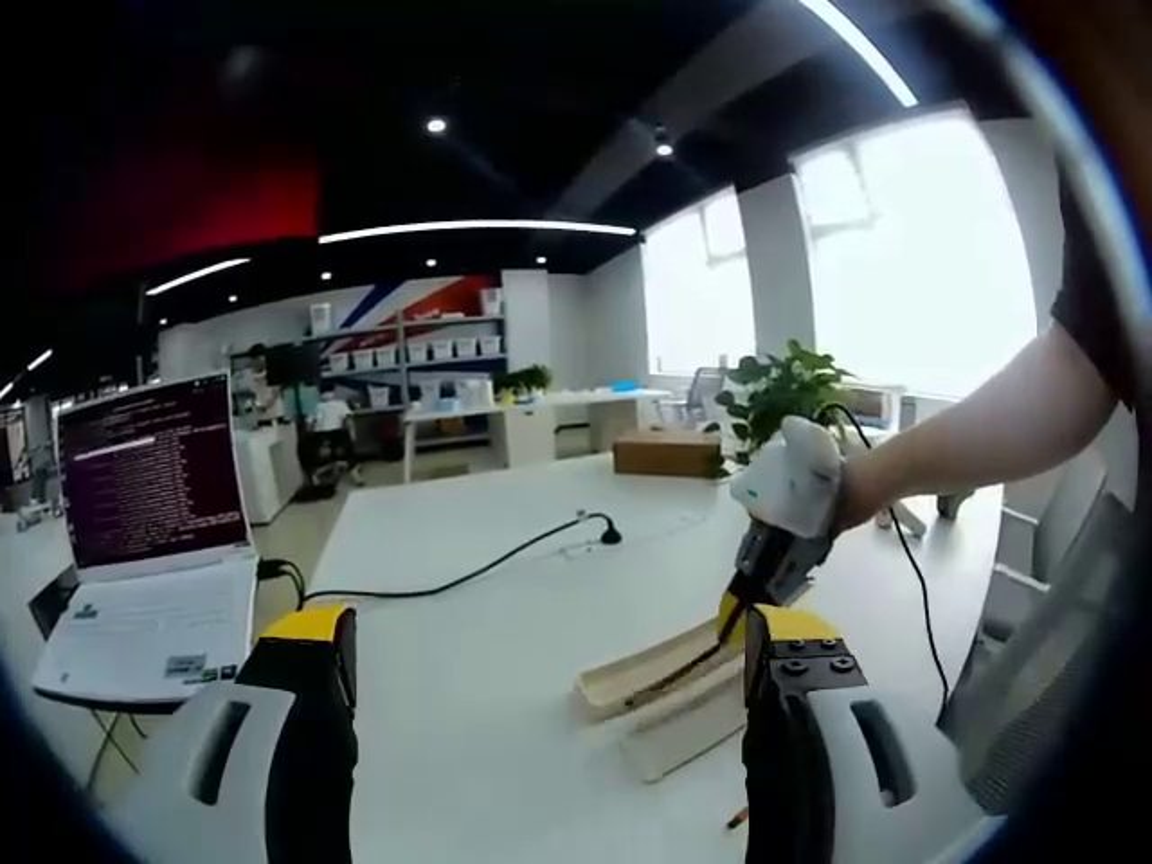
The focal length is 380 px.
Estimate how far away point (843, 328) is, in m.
2.20
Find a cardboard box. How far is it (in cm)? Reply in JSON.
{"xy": [641, 450], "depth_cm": 99.2}
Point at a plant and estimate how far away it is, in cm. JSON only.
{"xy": [798, 382], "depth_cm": 87.2}
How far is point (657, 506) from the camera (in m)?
0.77
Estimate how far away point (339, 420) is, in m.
4.28
